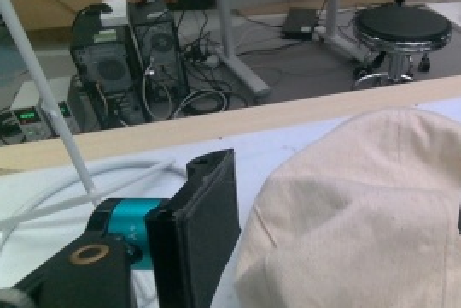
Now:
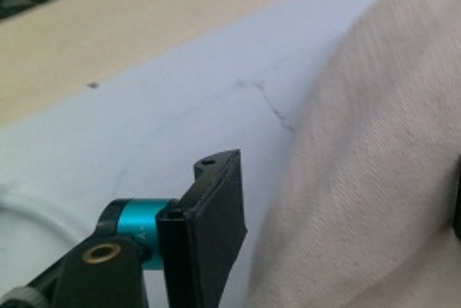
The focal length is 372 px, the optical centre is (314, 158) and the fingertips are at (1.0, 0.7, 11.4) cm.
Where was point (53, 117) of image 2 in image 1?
[201, 143]
